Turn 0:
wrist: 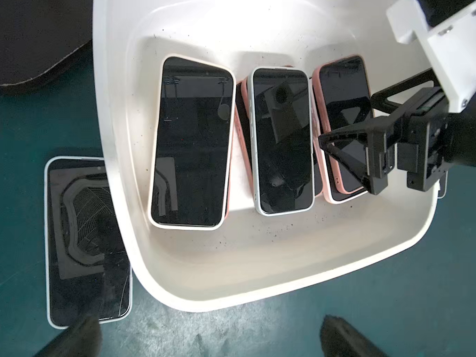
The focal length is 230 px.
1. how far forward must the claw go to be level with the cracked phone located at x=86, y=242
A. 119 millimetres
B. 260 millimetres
A
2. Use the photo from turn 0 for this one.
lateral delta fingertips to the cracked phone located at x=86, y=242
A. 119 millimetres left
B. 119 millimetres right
A
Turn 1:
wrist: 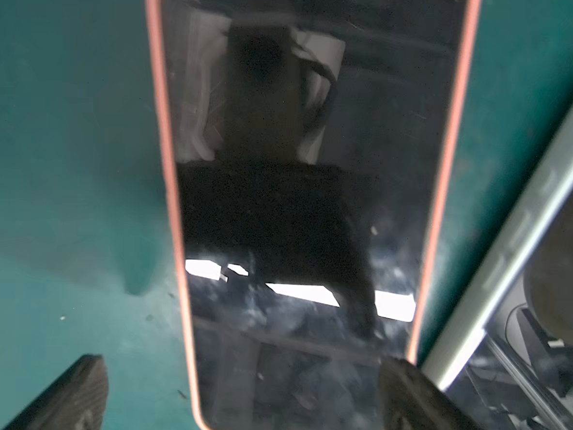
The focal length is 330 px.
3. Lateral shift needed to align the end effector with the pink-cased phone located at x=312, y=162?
20 millimetres right
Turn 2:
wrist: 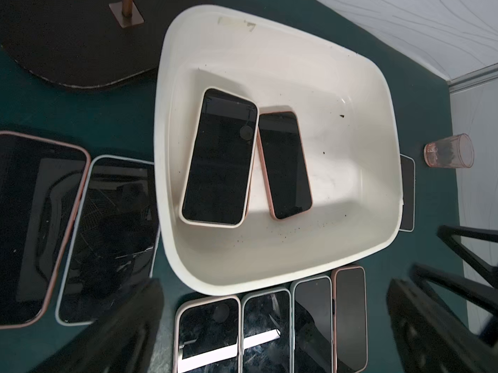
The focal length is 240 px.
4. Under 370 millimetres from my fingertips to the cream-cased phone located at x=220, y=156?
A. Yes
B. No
A
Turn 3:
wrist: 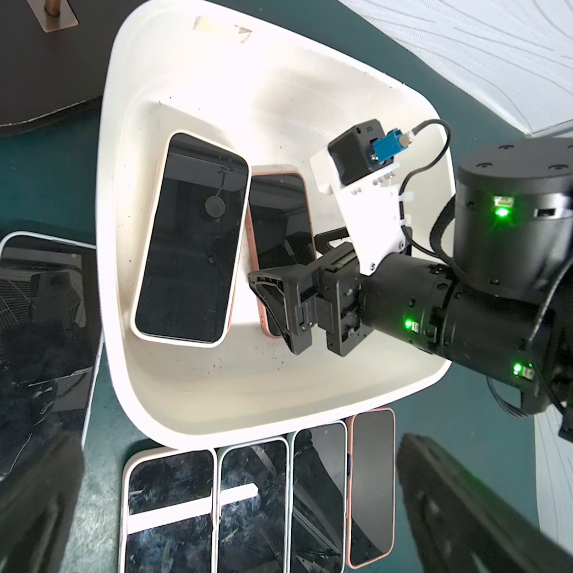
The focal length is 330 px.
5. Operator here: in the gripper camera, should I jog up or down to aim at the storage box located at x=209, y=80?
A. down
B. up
B
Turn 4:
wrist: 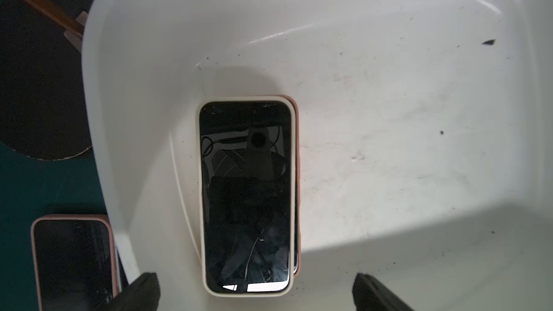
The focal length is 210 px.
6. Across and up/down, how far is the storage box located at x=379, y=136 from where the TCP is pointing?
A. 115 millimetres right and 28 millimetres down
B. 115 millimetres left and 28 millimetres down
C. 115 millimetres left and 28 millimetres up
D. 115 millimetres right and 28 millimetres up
D
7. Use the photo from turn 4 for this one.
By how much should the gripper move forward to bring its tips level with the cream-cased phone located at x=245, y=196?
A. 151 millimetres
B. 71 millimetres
B
